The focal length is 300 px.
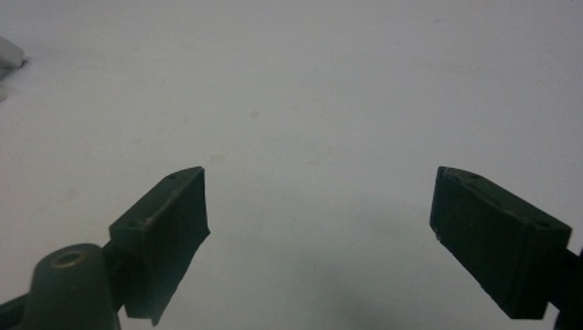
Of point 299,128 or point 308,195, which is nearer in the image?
point 308,195

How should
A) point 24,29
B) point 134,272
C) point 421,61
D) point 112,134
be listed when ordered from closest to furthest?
point 134,272
point 112,134
point 421,61
point 24,29

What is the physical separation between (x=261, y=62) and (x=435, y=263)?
0.643 feet

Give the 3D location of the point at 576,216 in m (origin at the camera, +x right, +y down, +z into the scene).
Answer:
(0.137, 0.025, 0.142)

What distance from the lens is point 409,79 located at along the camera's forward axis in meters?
0.219

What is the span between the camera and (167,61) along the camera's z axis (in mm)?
268

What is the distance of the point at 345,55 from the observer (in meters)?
0.246

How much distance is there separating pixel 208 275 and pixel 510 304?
0.381 feet

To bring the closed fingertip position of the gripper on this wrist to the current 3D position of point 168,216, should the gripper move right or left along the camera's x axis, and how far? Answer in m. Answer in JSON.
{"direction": "left", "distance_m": 0.039}

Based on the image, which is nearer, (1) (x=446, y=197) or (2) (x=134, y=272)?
(2) (x=134, y=272)

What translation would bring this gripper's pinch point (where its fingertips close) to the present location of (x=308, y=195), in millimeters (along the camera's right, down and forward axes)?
(1, 10, 51)

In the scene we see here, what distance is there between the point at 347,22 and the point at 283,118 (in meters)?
0.141

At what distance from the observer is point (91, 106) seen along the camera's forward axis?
0.235 metres

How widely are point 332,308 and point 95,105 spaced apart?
0.759ft

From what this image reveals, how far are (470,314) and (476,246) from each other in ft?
0.197

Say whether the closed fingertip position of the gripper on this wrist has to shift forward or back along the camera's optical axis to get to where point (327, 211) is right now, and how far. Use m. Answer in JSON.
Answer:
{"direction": "forward", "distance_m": 0.044}

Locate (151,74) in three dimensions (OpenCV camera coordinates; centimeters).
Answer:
(-12.0, -7.7, 25.6)

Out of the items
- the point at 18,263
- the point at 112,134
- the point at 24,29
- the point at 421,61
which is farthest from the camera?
the point at 24,29

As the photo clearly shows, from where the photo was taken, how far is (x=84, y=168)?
0.192 meters

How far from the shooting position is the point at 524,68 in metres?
0.215

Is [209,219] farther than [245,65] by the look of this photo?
No

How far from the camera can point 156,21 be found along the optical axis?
32.6 centimetres

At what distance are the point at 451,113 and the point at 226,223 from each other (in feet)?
0.513

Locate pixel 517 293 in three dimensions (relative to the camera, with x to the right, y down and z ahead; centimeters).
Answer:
(5.3, 3.0, 6.9)

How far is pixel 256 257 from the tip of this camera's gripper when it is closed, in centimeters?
5.5

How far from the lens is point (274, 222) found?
0.509ft

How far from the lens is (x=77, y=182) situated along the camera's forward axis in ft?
0.608
